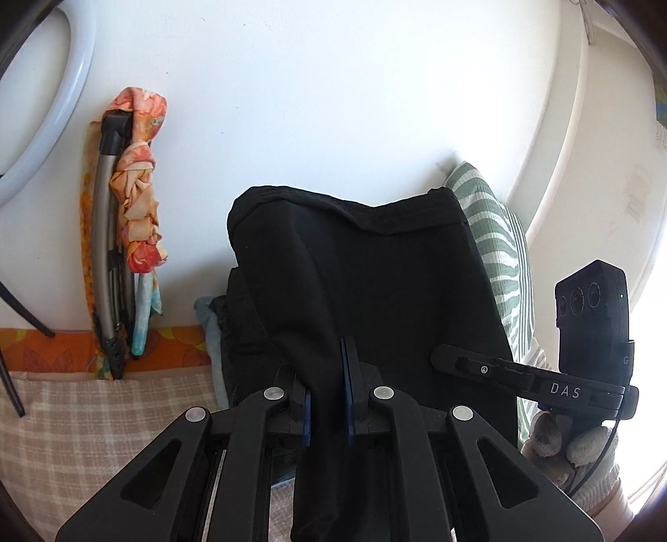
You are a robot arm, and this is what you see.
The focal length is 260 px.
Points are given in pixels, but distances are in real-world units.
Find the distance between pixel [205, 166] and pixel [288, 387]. Approx. 26.6cm.
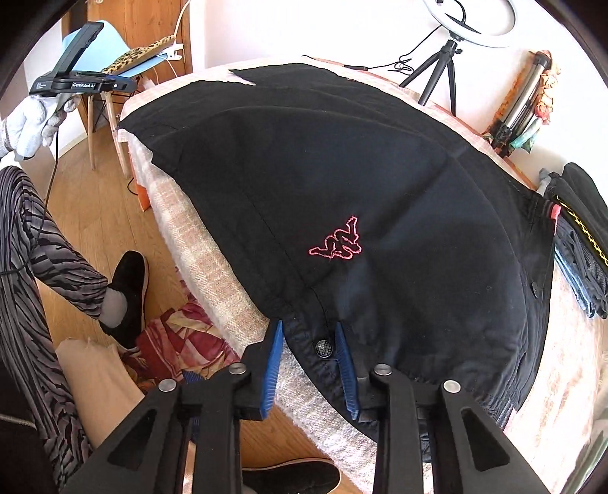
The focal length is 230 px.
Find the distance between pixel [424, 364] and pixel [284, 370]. Approx. 8.1cm.
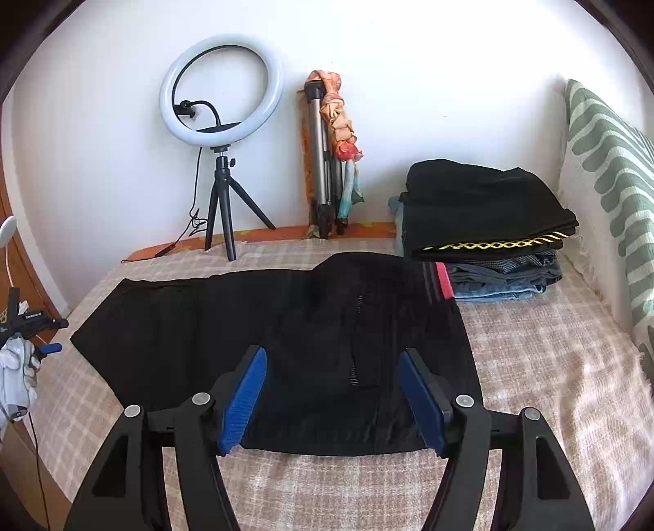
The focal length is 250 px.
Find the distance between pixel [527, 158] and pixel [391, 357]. Approx. 54.4cm.
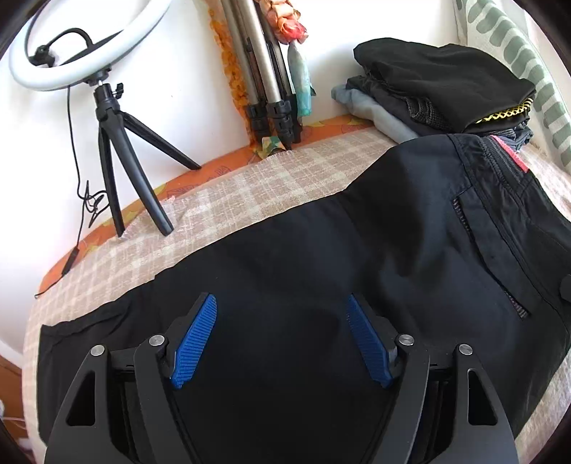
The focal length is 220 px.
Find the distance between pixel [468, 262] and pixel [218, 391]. Approx. 19.2cm.
